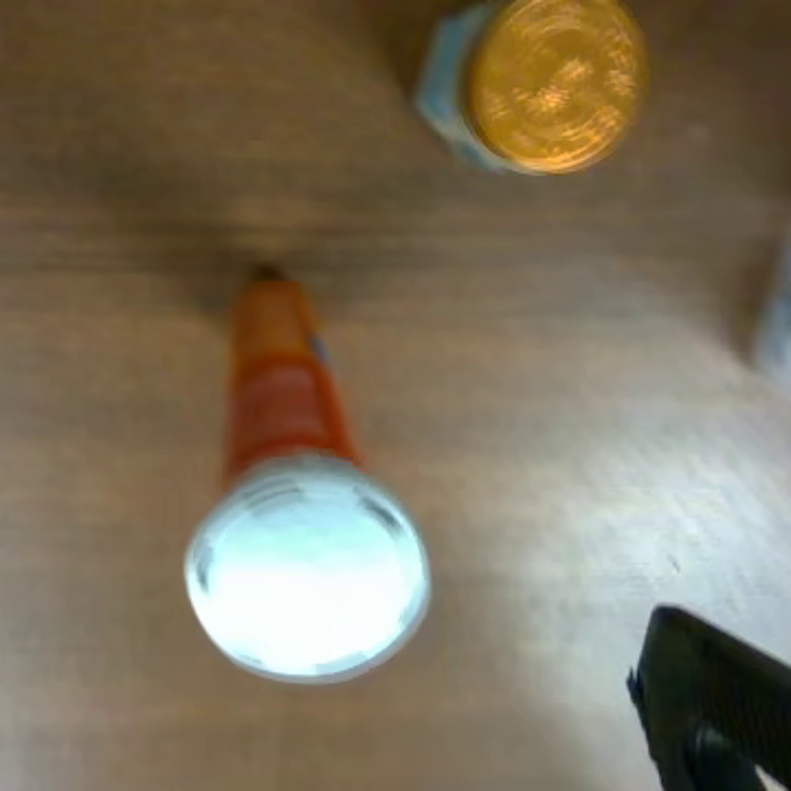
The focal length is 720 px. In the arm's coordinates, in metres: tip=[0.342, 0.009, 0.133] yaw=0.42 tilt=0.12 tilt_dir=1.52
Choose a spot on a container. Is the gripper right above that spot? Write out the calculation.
Container: pixel (306, 552)
Going straight down, the gripper lands at: (292, 623)
Gap right in the image ≈ 0.002 m
Gap up in the image ≈ 0.011 m
Image right, in the arm's axes = (cos(yaw), sin(yaw)) = (cos(0.42), sin(0.42)) = (0.913, 0.408)
Image up, in the arm's axes = (-sin(yaw), cos(yaw)) = (-0.408, 0.913)
Move = gap right × image right + gap up × image up = 0.002 × (0.913, 0.408) + 0.011 × (-0.408, 0.913) = (-0.003, 0.011) m
New position = tip + move = (0.342, 0.009) + (-0.003, 0.011) = (0.339, 0.020) m
Distance to move = √((-0.003)² + 0.011²) = 0.011 m
Lined up (within 0.02 m)? 0.011 < 0.02, so yes
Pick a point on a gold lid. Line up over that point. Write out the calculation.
Gold lid: pixel (554, 78)
Going straight down, the gripper lands at: (292, 623)
Gap right in the image ≈ 0.062 m
Gap up in the image ≈ 0.077 m
Image right, in the arm's axes = (cos(yaw), sin(yaw)) = (cos(0.42), sin(0.42)) = (0.913, 0.408)
Image up, in the arm's axes = (-sin(yaw), cos(yaw)) = (-0.408, 0.913)
Move = gap right × image right + gap up × image up = 0.062 × (0.913, 0.408) + 0.077 × (-0.408, 0.913) = (0.025, 0.096) m
New position = tip + move = (0.342, 0.009) + (0.025, 0.096) = (0.367, 0.105) m
Distance to move = √(0.025² + 0.096²) = 0.099 m
Already lined up (within 0.02 m)? 0.099 ≥ 0.02, so no
